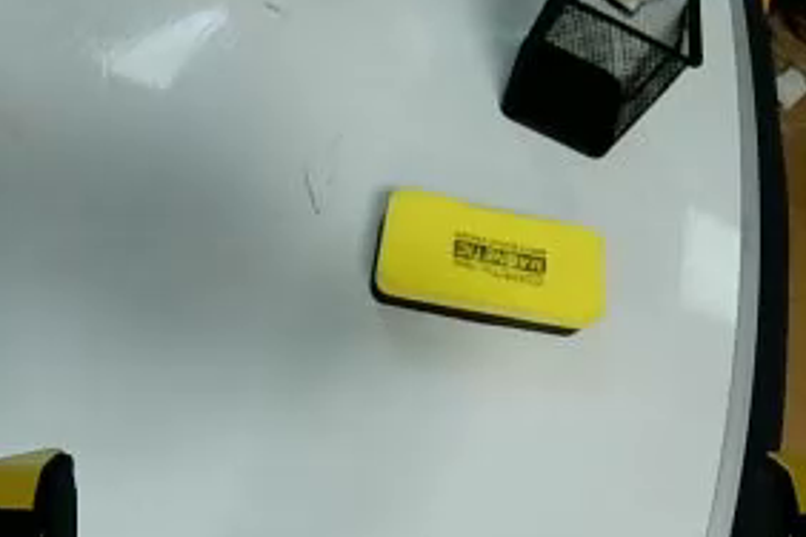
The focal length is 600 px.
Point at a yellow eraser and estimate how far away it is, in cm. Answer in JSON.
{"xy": [461, 261], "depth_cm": 27.3}
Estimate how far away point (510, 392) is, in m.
0.270
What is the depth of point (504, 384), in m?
0.272
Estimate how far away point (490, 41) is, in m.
0.376
